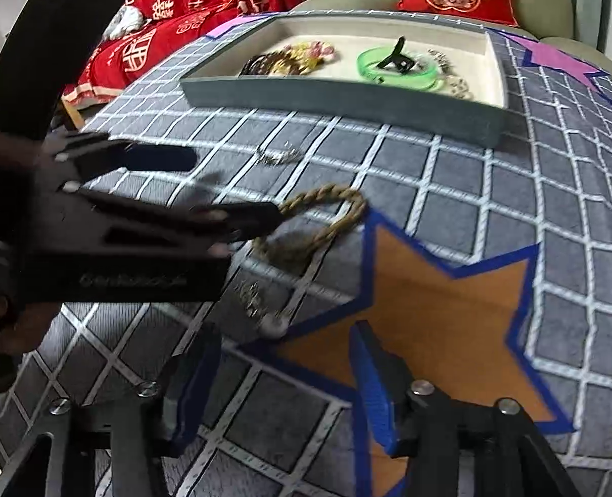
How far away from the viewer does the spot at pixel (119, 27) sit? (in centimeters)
134.8 cm
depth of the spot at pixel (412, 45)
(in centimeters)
30.1 cm
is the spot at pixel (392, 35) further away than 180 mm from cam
yes
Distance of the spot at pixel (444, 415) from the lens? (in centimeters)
6.6 cm
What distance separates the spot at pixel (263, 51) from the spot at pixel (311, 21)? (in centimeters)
8.5 cm
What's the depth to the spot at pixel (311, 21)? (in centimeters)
34.1 cm
